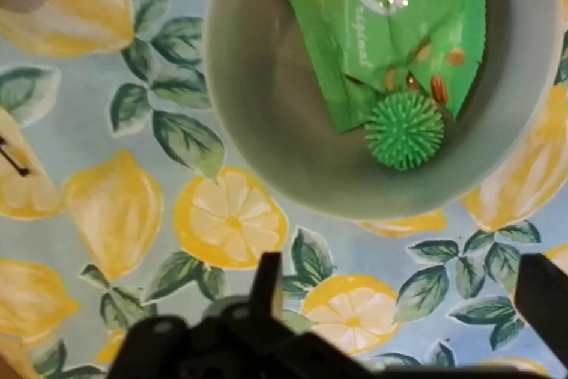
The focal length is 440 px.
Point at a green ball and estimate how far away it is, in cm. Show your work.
Location: (404, 122)
Edge pixels: (376, 158), (432, 102)
Apparent size = √((432 − 376)² + (158 − 102)²) = 79 px
Physical size ≈ 3.8 cm
Distance = focal length × physical size / apparent size = 440 × 3.8 / 79 = 21.2 cm
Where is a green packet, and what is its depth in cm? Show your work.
Location: (394, 45)
Edge pixels: (313, 66), (478, 66)
Apparent size = 478 − 313 = 165 px
Physical size ≈ 7.8 cm
Distance = focal length × physical size / apparent size = 440 × 7.8 / 165 = 20.8 cm
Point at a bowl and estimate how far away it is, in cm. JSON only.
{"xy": [316, 164], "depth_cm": 23.4}
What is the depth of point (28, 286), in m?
0.30
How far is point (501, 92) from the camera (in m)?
0.20
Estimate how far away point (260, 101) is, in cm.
22.3
